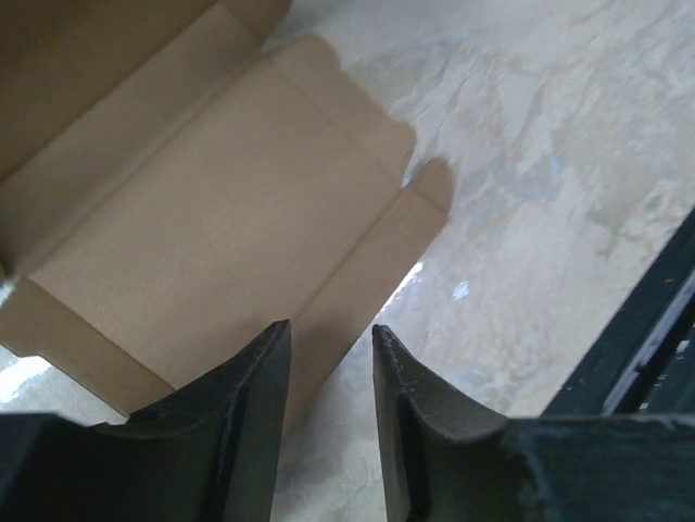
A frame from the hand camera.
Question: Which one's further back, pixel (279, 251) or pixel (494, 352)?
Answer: pixel (494, 352)

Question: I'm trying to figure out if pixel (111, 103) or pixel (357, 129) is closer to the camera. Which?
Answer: pixel (111, 103)

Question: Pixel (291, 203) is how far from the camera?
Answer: 17.2cm

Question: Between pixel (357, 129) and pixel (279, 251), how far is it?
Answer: 6.4cm

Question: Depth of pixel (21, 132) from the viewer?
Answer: 14.5cm

